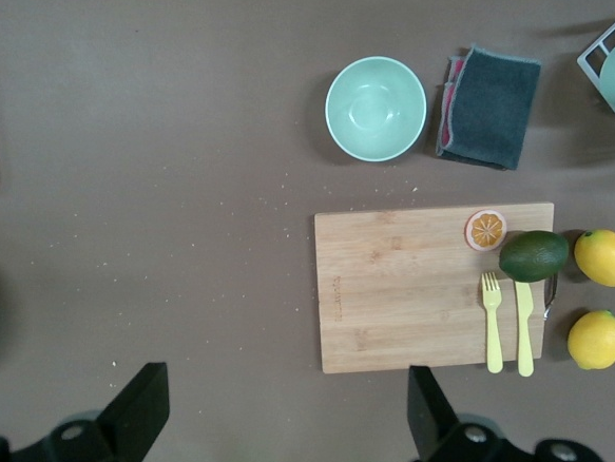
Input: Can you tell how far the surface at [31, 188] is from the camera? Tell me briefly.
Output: The distance between the lens and the surface at [31, 188] is 55.2 cm.
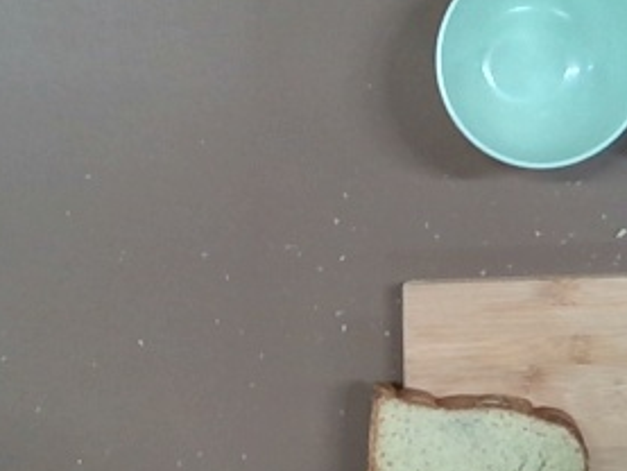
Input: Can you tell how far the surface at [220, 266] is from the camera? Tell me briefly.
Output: The distance between the lens and the surface at [220, 266] is 56.2 cm.
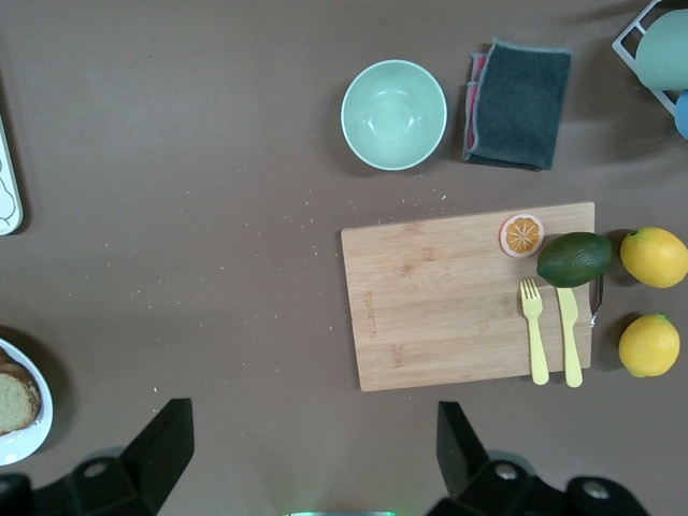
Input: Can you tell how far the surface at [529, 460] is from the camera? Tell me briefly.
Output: The distance between the lens and the surface at [529, 460] is 64.0 cm.
